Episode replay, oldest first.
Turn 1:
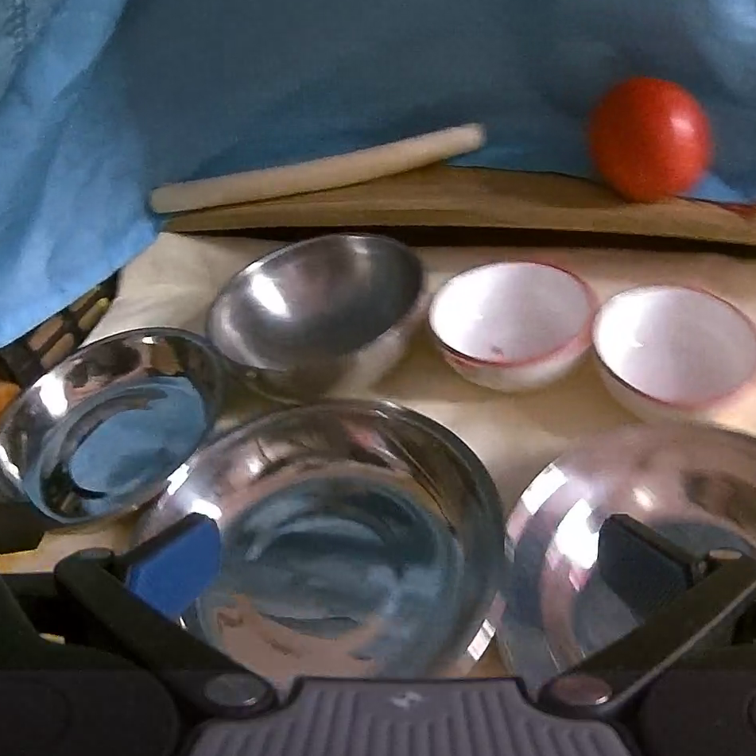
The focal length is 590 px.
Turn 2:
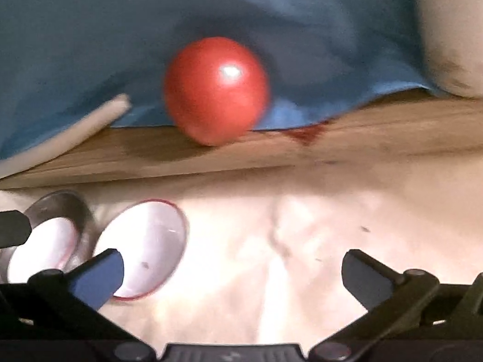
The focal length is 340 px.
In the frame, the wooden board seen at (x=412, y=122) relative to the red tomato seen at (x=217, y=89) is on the right.
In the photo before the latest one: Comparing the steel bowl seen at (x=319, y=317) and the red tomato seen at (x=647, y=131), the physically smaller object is the red tomato.
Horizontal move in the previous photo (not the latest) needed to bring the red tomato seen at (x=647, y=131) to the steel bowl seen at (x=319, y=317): left.
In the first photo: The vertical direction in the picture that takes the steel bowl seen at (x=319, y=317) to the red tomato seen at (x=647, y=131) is up.
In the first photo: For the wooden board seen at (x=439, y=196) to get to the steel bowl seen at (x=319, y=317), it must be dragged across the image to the left.
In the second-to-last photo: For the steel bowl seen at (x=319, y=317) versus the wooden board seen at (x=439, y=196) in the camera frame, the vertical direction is down.
